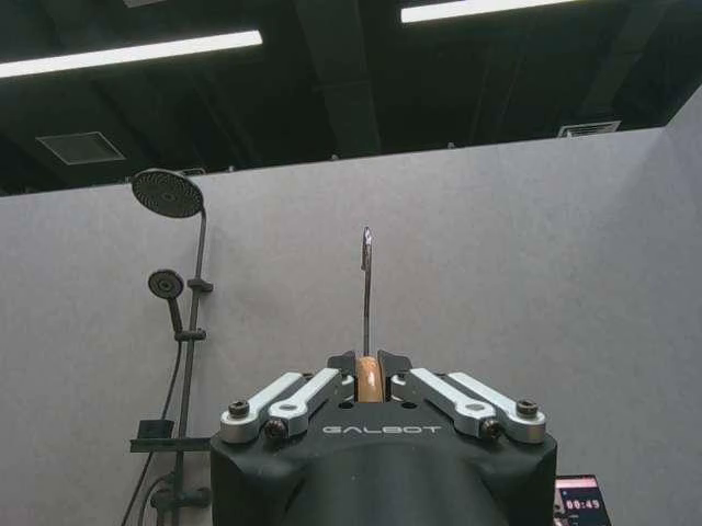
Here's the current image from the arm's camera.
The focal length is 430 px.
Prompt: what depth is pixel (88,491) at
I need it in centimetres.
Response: 139.9 cm

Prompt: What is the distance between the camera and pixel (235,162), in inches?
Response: 180.1 in

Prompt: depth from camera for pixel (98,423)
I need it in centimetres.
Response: 147.8 cm

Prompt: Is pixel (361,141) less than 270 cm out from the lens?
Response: No

